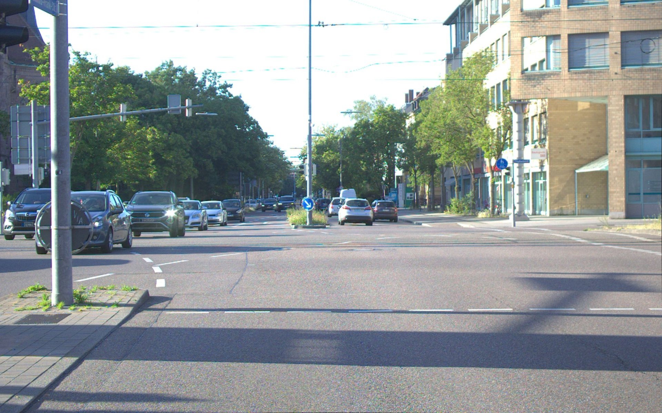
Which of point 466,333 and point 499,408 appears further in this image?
point 466,333

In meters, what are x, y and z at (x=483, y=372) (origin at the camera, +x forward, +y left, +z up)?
(9.48, -1.24, -1.36)

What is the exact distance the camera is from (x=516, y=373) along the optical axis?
30.8ft

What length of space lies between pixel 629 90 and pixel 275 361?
190 ft

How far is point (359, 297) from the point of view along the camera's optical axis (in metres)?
15.4

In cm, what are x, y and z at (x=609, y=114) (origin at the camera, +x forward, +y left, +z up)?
(7657, -1818, 565)

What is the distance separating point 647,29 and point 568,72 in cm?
480

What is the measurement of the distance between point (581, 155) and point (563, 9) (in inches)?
526

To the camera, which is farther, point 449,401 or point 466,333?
point 466,333

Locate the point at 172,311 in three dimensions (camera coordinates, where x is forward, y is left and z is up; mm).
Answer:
(13946, 1841, -1284)

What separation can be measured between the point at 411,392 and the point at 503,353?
2149 millimetres

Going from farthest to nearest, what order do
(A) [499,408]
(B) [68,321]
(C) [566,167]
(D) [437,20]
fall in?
(C) [566,167], (D) [437,20], (B) [68,321], (A) [499,408]

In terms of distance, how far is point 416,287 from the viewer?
54.3ft

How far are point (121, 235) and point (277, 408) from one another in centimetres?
1987

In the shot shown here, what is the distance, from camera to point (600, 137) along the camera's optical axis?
3015 inches

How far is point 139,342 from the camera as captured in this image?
447 inches

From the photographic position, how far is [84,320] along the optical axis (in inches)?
509

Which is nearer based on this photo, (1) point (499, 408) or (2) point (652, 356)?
(1) point (499, 408)

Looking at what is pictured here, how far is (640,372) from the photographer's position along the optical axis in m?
9.50

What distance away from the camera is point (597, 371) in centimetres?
957

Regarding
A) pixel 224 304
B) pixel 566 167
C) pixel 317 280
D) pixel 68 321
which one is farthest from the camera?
pixel 566 167

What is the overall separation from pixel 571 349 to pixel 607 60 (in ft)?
187

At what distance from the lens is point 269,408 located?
8020mm
